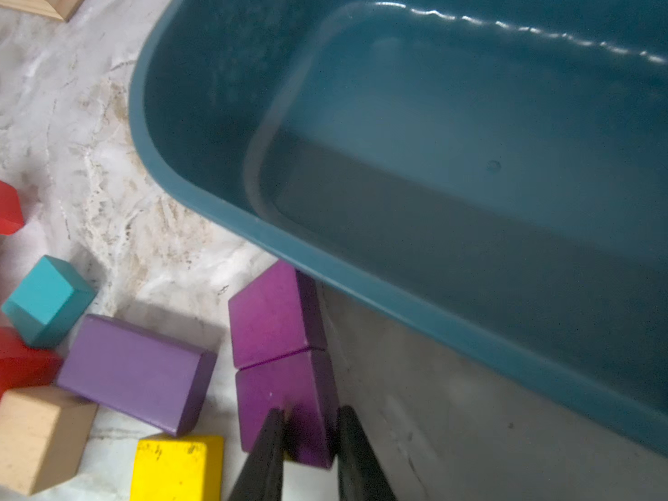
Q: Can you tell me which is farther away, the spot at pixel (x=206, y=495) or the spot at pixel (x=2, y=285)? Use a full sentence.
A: Between the spot at pixel (x=206, y=495) and the spot at pixel (x=2, y=285), the one lying at greater depth is the spot at pixel (x=2, y=285).
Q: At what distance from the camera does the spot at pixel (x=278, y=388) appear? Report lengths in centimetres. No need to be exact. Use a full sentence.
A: Looking through the camera, the spot at pixel (x=278, y=388) is about 10 cm away.
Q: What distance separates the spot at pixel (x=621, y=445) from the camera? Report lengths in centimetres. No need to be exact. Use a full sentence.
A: From where the picture was taken, the spot at pixel (x=621, y=445) is about 11 cm away.
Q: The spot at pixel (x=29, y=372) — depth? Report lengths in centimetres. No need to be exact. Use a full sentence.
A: Measured from the camera, the spot at pixel (x=29, y=372) is 12 cm away.
